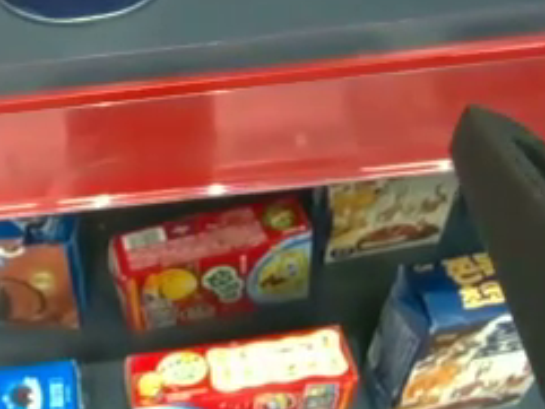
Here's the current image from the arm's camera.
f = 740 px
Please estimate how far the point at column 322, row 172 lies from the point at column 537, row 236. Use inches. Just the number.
5.0
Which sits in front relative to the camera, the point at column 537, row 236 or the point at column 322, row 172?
point at column 537, row 236
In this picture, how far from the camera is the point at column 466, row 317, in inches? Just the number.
17.9
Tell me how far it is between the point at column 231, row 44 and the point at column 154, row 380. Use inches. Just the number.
11.8
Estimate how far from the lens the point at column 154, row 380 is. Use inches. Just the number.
18.3
